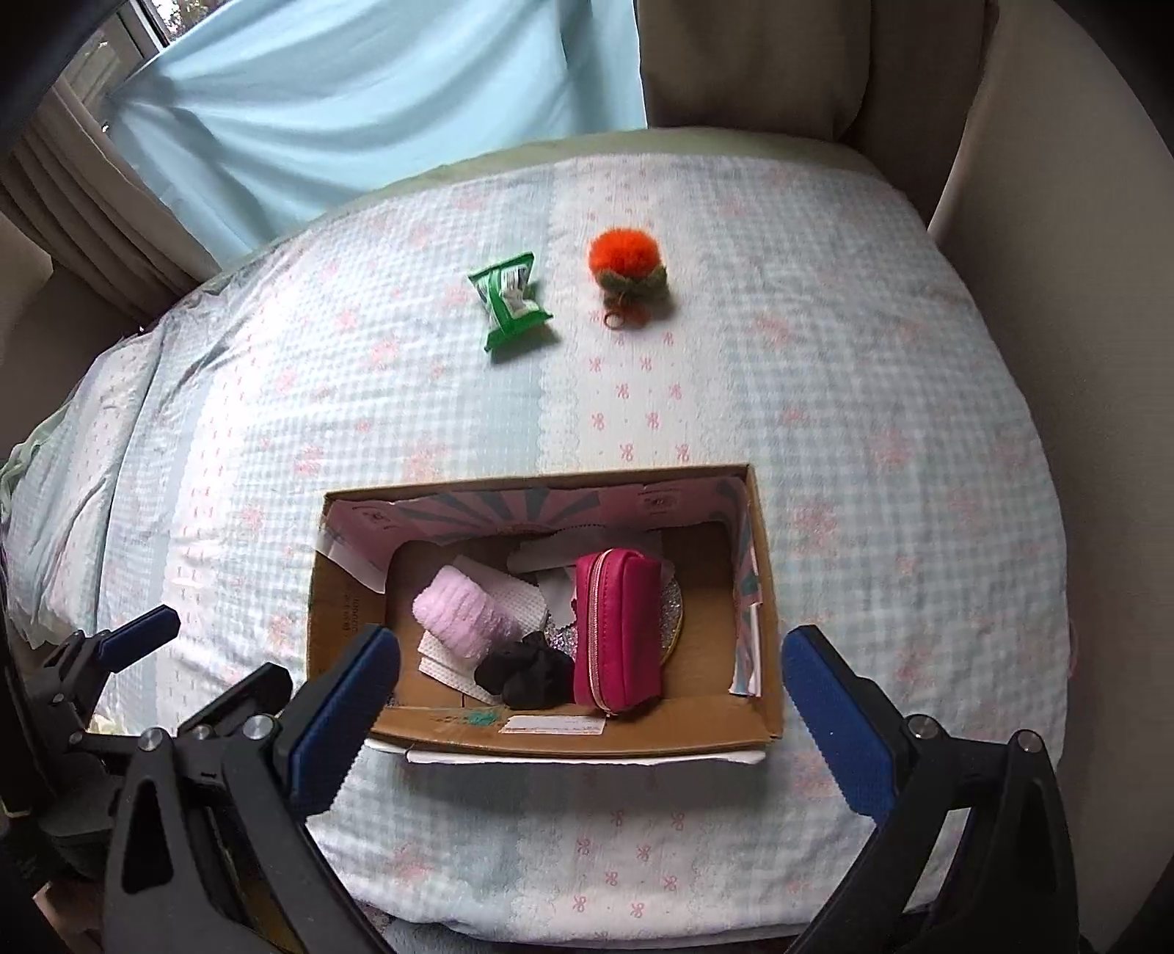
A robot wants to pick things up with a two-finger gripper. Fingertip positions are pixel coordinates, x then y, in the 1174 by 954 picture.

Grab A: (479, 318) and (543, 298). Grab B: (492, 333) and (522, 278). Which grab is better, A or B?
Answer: A

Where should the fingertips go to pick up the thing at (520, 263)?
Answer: [[478, 314], [537, 292]]

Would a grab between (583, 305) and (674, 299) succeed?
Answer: No

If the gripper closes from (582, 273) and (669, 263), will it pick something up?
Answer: Yes

